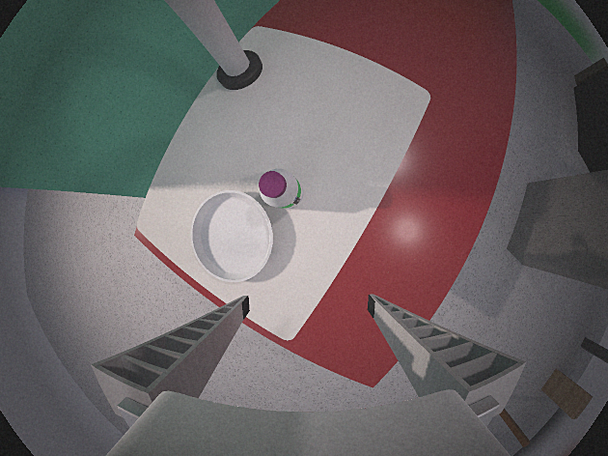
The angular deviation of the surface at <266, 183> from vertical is 90°.
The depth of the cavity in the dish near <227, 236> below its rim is 1.8 cm.
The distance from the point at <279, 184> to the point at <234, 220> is 14.3 cm.
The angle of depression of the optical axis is 83°.
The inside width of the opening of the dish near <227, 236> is 14.0 cm.
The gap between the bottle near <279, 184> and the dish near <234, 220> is 1.6 cm.
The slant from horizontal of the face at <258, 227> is 0°.
